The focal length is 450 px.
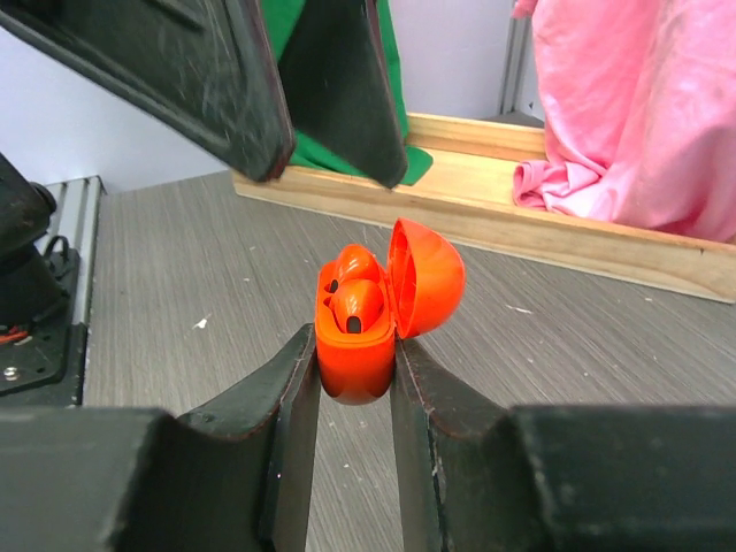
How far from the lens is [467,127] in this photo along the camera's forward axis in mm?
639

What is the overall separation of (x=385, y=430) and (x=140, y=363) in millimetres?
216

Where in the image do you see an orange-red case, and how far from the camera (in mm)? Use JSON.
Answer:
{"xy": [353, 370], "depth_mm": 110}

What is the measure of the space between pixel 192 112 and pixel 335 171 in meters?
0.440

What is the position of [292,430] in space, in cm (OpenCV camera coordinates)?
(-1.3, 2.9, 8.8)

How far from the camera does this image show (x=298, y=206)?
57.0 cm

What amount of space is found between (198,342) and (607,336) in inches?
13.95

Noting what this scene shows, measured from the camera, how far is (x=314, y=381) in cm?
12.2

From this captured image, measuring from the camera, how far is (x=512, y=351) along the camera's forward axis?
0.376m

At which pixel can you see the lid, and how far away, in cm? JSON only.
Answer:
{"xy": [428, 277], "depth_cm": 10.7}

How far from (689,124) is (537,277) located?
0.571 ft

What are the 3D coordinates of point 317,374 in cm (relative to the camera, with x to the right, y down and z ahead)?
(-1.3, 2.7, 12.9)

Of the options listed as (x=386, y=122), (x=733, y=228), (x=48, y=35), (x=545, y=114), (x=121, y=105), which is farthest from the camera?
(x=121, y=105)

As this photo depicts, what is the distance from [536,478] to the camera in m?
0.031

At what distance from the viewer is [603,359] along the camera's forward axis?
36.4cm

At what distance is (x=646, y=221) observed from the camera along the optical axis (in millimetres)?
416

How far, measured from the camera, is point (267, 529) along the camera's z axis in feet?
0.233

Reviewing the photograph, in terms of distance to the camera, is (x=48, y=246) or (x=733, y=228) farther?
(x=48, y=246)

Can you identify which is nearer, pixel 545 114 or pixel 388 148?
pixel 388 148
